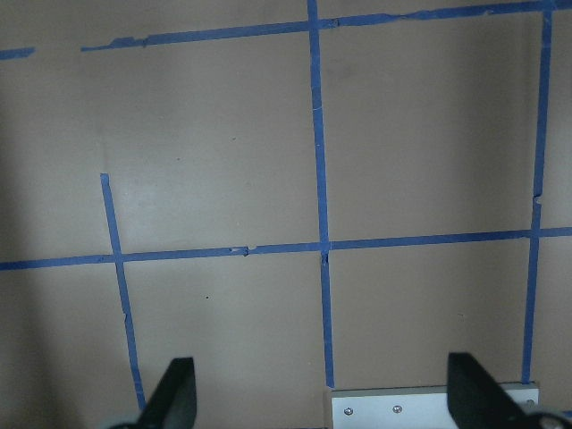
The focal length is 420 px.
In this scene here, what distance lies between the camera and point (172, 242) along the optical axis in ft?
1.609

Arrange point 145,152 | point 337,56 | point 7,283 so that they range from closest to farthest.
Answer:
point 337,56 < point 145,152 < point 7,283

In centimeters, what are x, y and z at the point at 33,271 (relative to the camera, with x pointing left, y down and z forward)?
(30.8, 6.8, 50.3)

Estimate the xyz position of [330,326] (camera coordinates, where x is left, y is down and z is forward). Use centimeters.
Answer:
(-5.3, 13.6, 50.9)

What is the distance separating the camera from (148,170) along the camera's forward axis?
0.471 meters

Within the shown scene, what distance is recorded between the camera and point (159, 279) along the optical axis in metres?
0.501

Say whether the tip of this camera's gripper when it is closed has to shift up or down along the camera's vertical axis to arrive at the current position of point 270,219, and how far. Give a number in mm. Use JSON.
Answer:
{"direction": "up", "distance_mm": 53}

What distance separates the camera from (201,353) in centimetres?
52.3

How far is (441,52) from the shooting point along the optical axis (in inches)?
16.99

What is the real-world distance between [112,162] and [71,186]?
57 millimetres

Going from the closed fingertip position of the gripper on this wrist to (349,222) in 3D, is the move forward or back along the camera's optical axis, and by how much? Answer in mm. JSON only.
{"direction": "forward", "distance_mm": 317}

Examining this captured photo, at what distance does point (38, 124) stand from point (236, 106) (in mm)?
223

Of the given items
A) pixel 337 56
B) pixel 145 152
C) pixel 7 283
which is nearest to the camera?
pixel 337 56

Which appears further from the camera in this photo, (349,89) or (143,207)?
(143,207)

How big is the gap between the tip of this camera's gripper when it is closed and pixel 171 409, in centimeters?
6.2

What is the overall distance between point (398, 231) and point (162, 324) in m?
0.308

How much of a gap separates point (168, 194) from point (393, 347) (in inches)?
12.93

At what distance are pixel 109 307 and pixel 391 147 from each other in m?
0.387

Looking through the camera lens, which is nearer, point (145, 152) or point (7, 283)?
point (145, 152)

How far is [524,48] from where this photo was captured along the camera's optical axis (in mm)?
427

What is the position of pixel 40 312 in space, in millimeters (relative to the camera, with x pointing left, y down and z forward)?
(307, 121, 516)

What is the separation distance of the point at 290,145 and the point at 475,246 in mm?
241

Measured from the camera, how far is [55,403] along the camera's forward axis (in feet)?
1.792

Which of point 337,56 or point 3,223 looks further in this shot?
point 3,223

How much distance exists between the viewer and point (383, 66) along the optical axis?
43.7cm

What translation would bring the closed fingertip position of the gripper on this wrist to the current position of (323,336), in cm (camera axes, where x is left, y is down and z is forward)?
(-3.2, 9.2, 35.2)

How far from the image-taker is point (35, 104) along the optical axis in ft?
1.499
